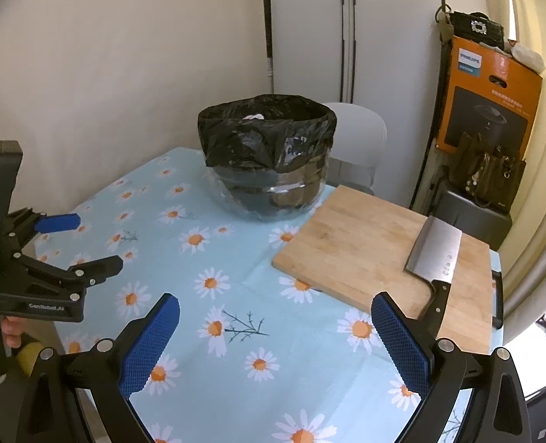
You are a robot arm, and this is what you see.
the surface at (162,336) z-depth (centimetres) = 8.7
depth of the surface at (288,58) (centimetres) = 121.1
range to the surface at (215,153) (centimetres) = 33.5
